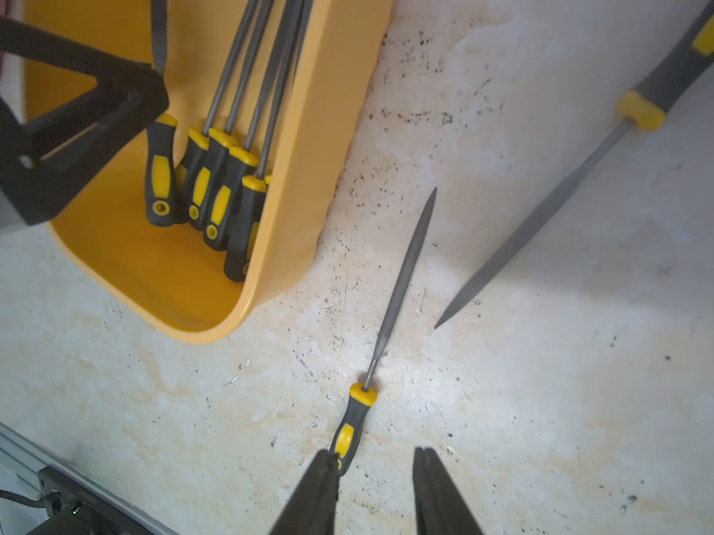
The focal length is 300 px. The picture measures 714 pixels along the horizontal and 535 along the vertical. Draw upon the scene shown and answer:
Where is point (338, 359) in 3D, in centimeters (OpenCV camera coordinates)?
(-1.1, 5.5, 19.2)

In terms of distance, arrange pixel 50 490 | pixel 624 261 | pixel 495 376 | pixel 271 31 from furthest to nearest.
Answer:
pixel 50 490
pixel 271 31
pixel 495 376
pixel 624 261

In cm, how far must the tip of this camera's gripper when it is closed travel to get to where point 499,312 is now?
9.0

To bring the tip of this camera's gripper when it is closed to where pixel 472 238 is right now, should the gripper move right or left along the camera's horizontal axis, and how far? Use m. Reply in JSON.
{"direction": "right", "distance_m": 0.050}

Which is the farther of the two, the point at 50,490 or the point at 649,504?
the point at 50,490

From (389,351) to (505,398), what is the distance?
6.6 cm

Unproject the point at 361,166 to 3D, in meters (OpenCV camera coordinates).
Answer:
(0.003, -0.050, 0.164)

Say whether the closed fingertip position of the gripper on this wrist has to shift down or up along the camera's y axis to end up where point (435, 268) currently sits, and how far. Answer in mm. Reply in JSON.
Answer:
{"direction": "up", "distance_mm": 54}

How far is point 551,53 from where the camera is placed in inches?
4.77

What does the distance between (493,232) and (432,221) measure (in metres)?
0.030

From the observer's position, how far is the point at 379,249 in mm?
167

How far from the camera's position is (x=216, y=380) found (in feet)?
0.809

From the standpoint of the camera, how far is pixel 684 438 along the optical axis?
0.395ft

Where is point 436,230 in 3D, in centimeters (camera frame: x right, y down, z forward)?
(4.1, -1.7, 15.2)

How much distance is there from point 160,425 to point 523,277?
1.098 ft

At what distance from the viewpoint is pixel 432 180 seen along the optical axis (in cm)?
14.9

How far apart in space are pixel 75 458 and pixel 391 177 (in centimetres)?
50.2

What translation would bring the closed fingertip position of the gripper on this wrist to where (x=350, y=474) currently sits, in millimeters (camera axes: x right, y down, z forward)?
(-11, 79, 110)

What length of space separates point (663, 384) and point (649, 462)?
38 millimetres

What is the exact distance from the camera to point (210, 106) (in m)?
0.194

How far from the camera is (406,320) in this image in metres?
0.168

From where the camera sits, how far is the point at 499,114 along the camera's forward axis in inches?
5.22

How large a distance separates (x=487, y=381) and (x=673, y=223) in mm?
102

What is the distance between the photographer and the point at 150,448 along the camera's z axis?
308 mm

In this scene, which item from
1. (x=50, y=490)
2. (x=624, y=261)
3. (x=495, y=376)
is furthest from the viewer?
(x=50, y=490)

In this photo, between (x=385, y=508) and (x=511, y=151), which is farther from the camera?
(x=385, y=508)
